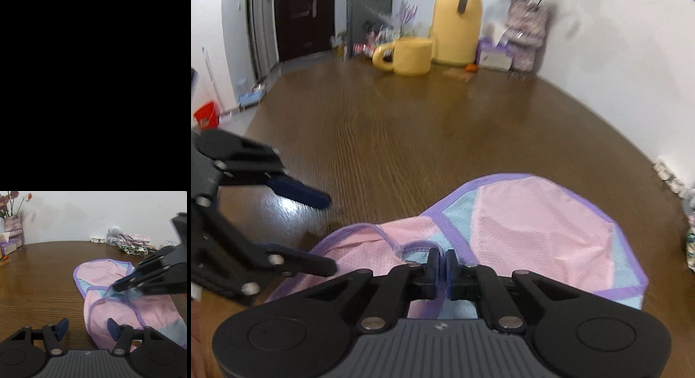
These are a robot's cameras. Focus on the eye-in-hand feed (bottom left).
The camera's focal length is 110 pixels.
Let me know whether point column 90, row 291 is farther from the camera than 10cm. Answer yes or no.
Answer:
Yes
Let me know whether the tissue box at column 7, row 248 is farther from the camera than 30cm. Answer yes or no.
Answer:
Yes
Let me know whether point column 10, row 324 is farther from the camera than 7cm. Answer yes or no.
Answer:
Yes
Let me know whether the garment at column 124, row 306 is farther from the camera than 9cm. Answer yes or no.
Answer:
Yes
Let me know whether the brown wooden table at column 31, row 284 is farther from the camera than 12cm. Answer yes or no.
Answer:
Yes
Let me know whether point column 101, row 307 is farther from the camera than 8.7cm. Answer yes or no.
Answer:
Yes
